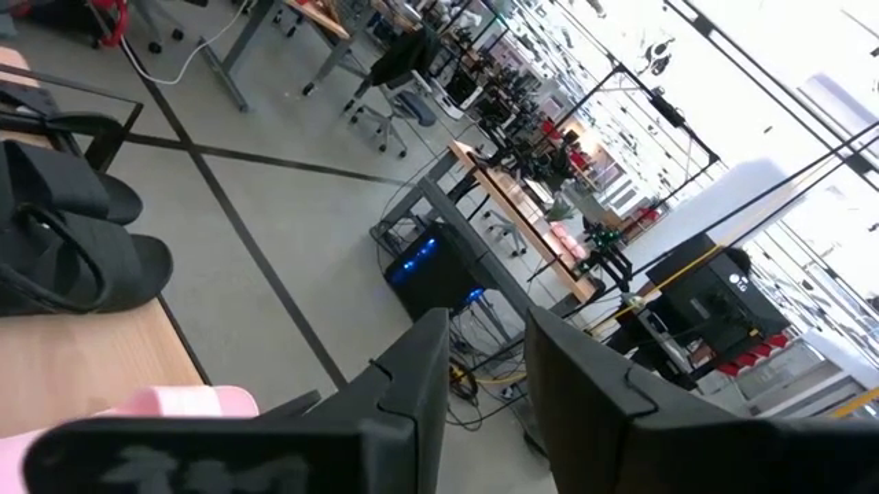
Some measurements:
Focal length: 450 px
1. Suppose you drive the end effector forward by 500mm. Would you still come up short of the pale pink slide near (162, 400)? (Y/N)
N
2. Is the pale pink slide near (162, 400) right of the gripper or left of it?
left
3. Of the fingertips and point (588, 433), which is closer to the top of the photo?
the fingertips
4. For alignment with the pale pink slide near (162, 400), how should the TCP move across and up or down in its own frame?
left by 253mm, down by 201mm
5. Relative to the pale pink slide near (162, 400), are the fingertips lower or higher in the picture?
higher
